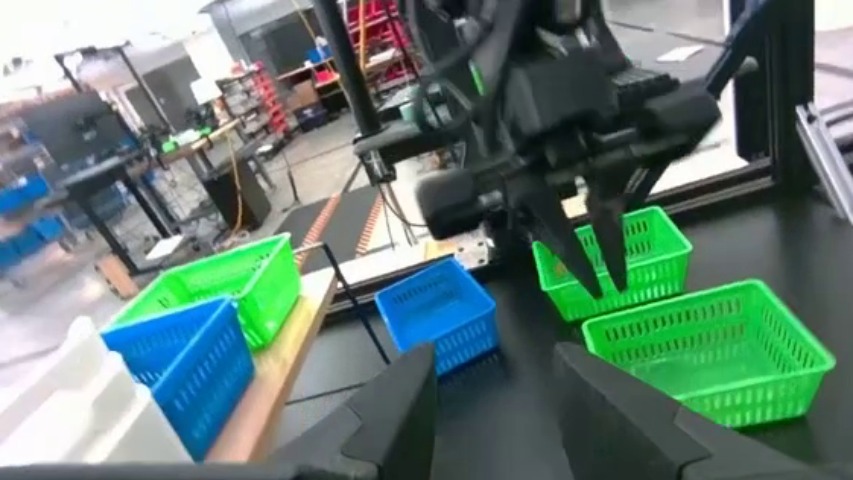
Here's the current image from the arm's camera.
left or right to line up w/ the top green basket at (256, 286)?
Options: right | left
left
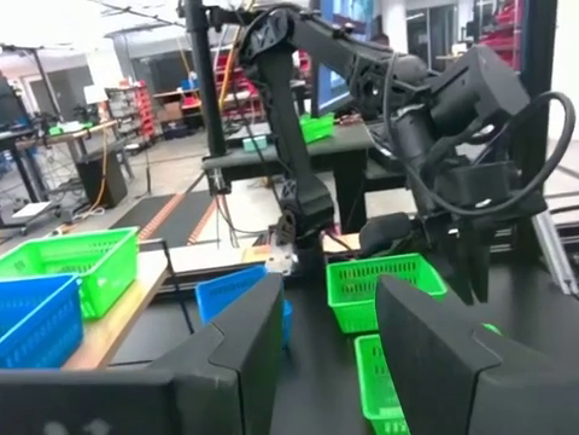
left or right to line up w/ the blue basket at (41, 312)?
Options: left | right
left
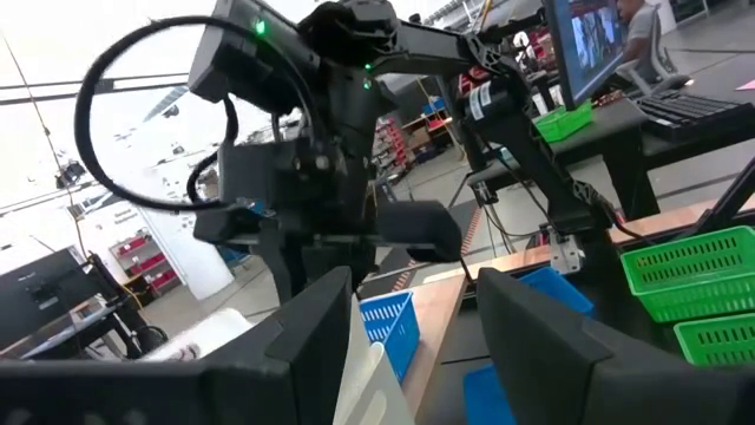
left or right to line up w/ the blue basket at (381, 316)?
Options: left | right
left
